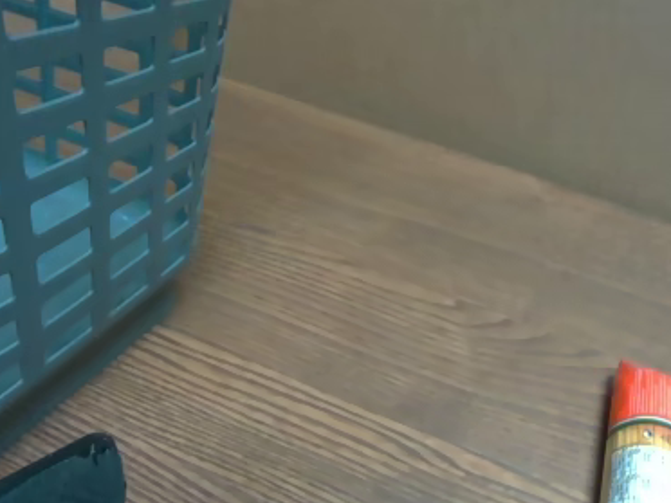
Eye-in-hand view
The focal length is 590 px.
(1) the move, not forward, that aims the claw at the grey plastic basket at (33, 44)?
[A] right 11.3 cm, then up 5.5 cm
[B] left 11.3 cm, then up 5.5 cm
[C] left 11.3 cm, then down 5.5 cm
[D] right 11.3 cm, then down 5.5 cm
Solution: B
(2) Distance the end effector must still advance to draw even with the grey plastic basket?
[A] 23.2 cm
[B] 49.1 cm
[C] 11.0 cm
[D] 103.9 cm
Solution: C
